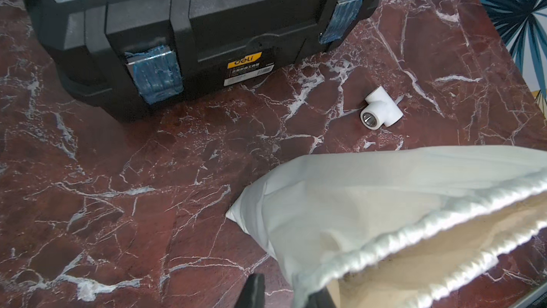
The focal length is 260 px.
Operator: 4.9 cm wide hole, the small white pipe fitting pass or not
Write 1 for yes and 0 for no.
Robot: 0
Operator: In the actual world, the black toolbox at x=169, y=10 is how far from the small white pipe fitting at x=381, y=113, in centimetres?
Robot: 34 cm.
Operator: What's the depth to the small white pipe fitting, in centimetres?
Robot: 43 cm.
